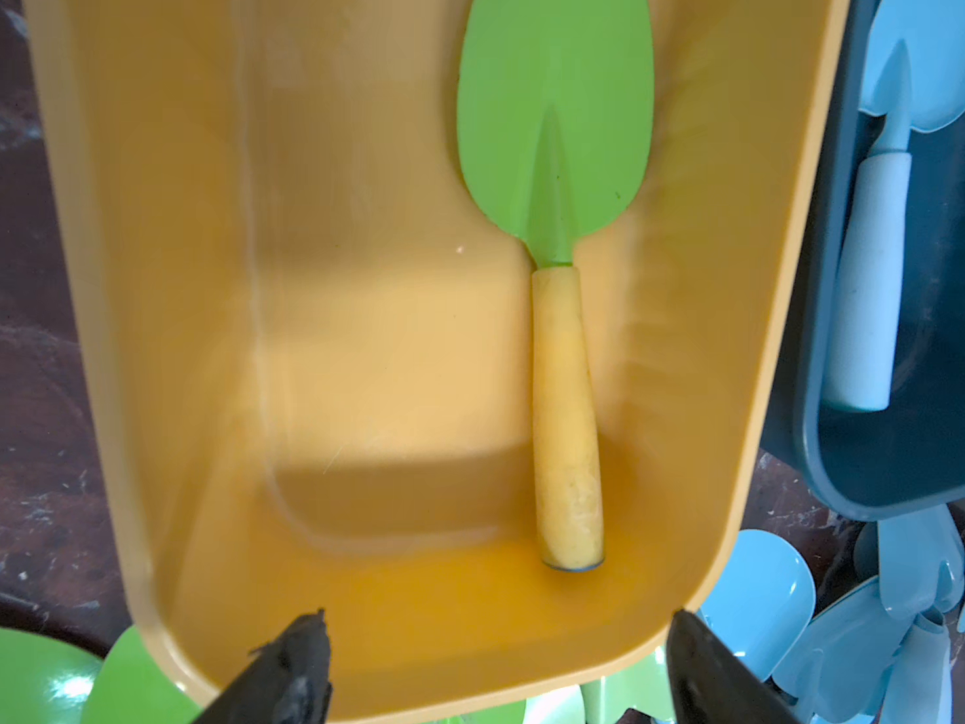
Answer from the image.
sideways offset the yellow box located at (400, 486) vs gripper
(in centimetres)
Left by 3.7 centimetres.
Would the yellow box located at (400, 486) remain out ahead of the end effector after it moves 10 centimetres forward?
No.
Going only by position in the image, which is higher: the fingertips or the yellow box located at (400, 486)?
The yellow box located at (400, 486).
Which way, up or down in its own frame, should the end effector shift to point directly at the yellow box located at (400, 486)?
Down.
